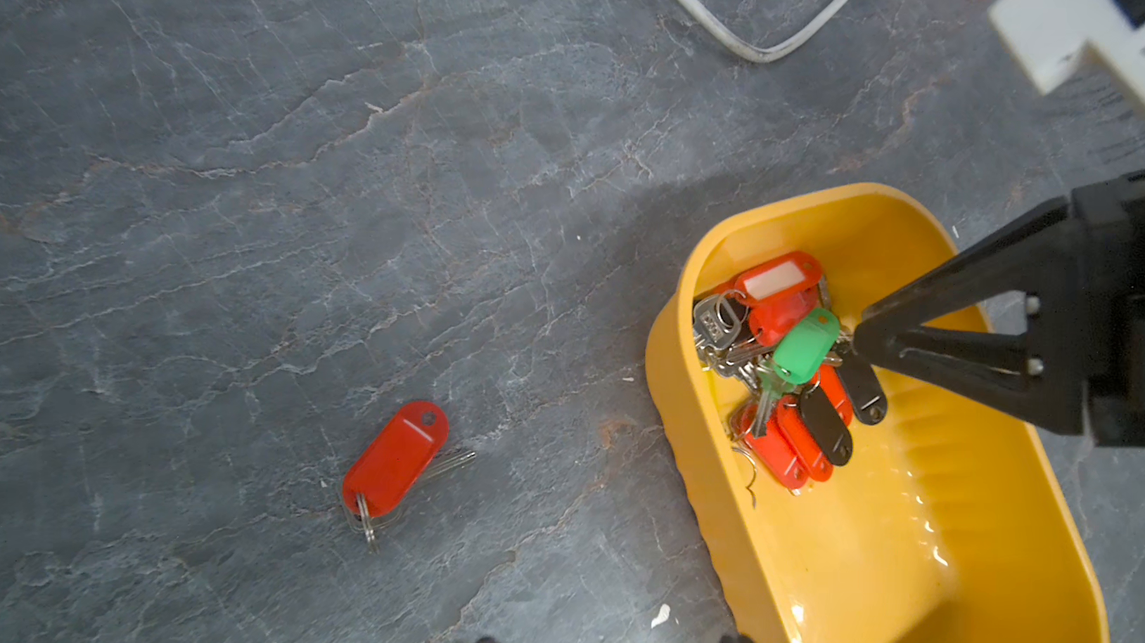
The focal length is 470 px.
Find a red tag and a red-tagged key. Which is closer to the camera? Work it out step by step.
Red tag: pixel (411, 439), depth ~ 19.5 cm
Red-tagged key: pixel (814, 459), depth ~ 25.0 cm
Comparison: 19.5 < 25.0
Closer: red tag
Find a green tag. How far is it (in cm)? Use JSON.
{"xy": [800, 354], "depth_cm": 24.7}
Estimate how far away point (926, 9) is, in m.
0.374
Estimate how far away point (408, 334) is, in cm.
20.6
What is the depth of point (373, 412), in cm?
19.5
